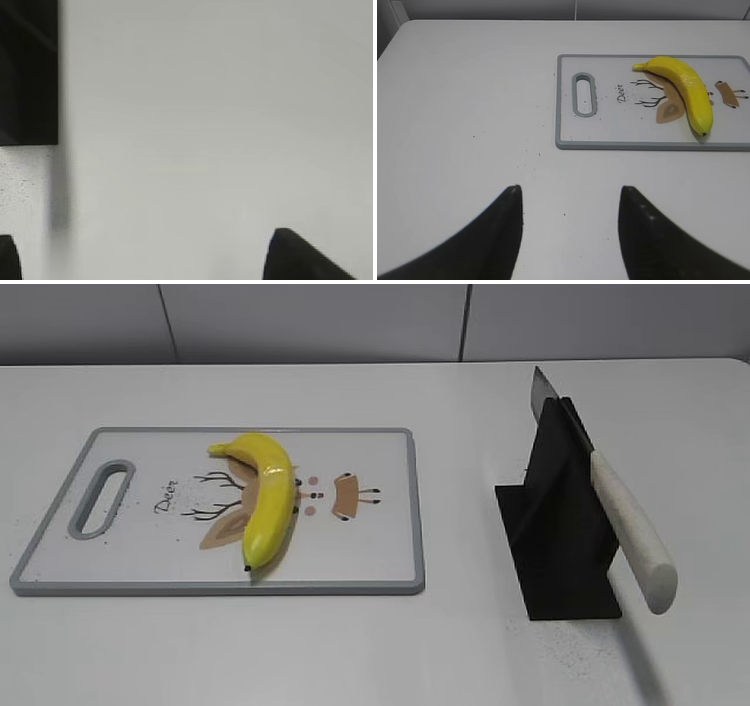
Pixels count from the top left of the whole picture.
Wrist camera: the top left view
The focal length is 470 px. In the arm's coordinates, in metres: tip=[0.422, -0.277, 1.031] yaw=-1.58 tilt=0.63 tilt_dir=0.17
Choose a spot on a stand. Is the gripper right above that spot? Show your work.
Stand: at (8, 56)
Spot straight below the gripper: (181, 266)
Gap right in the image ≈ -0.122 m
Gap up in the image ≈ 0.156 m
Image right, in the arm's axes = (cos(yaw), sin(yaw)) = (cos(-1.58), sin(-1.58)) = (-0.009, -1.000)
Image up, in the arm's axes = (-sin(yaw), cos(yaw)) = (1.000, -0.009)
Move = gap right * image right + gap up * image up = -0.122 * (-0.009, -1.000) + 0.156 * (1.000, -0.009) = (0.157, 0.121) m
Target = tip + move = (0.422, -0.277) + (0.157, 0.121) = (0.579, -0.156) m
Distance to move = sqrt(0.157^2 + 0.121^2) = 0.198 m
Lined up (within 0.02 m)? 0.198 >= 0.02, so no
